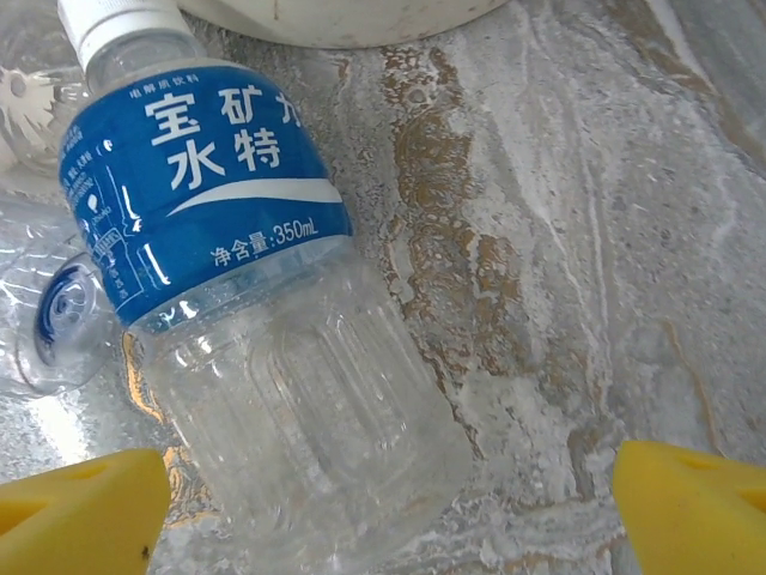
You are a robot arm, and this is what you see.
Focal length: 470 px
**To place the blue-labelled bottle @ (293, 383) at the blue label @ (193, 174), would a person move it down or up in the picture?**
up

**For the gripper to distance itself from the blue label, does it need to move left or right?**
right

**Looking across the image horizontally, which side of the blue-labelled bottle are the gripper fingers on?**
right

